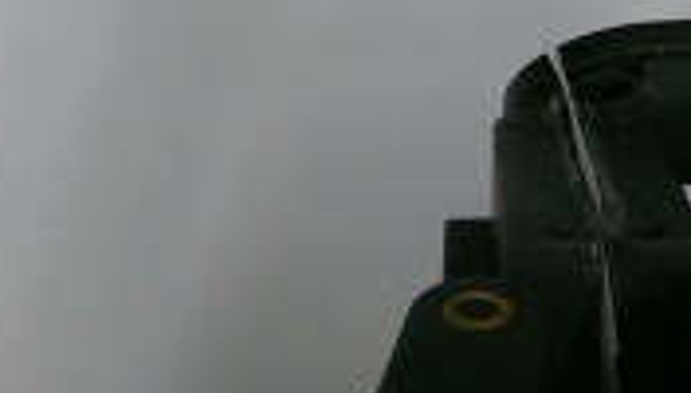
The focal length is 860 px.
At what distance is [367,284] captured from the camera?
257 mm

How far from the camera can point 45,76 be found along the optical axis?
0.279 meters

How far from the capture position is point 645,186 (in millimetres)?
86

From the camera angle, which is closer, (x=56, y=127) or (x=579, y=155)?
(x=579, y=155)

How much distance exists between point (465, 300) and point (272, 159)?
0.632 feet

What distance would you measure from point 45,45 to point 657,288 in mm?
242

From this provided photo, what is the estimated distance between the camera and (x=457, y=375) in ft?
0.216

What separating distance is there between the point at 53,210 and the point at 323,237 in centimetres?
8.2

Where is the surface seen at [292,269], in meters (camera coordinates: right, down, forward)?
(-0.014, 0.021, 0.261)

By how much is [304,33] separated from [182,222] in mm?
67

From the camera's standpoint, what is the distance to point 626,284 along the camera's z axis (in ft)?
0.259

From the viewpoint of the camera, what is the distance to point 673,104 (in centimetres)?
9.2

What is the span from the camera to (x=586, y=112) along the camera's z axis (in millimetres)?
99

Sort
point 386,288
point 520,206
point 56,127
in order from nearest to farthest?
1. point 520,206
2. point 386,288
3. point 56,127

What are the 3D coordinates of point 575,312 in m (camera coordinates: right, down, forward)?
(0.022, 0.011, 0.082)

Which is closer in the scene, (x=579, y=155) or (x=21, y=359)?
(x=579, y=155)

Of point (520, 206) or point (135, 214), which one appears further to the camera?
point (135, 214)

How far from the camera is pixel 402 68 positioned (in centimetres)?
25.9

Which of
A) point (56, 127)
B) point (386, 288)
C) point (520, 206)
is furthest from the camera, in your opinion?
point (56, 127)

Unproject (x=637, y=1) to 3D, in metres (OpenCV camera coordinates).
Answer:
(0.090, -0.059, 0.248)

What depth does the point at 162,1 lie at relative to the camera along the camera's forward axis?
27.4cm

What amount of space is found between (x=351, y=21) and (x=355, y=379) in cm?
10.7

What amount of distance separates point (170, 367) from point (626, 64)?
0.206m
